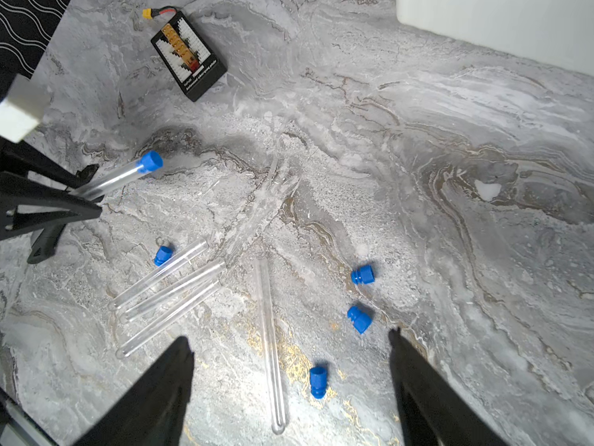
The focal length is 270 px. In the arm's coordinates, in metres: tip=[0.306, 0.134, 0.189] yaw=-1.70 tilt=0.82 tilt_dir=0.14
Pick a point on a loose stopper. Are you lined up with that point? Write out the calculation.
Loose stopper: pixel (359, 319)
Going straight down, the gripper lands at: (345, 318)
Offset right in the picture ≈ 0.014 m
Offset up in the picture ≈ 0.000 m
Picture right, in the arm's axes = (cos(yaw), sin(yaw)) = (cos(-1.70), sin(-1.70)) = (-0.129, -0.992)
Picture up, in the arm's axes = (-sin(yaw), cos(yaw)) = (0.992, -0.129)
Move = offset right * picture right + offset up * picture up = 0.014 * (-0.129, -0.992) + 0.000 * (0.992, -0.129) = (-0.002, -0.014) m
Goal = tip + move = (0.306, 0.134) + (-0.002, -0.014) = (0.304, 0.120) m
Distance to move = sqrt((-0.002)^2 + (-0.014)^2) = 0.014 m
Lined up (within 0.02 m)? 0.014 < 0.02, so yes
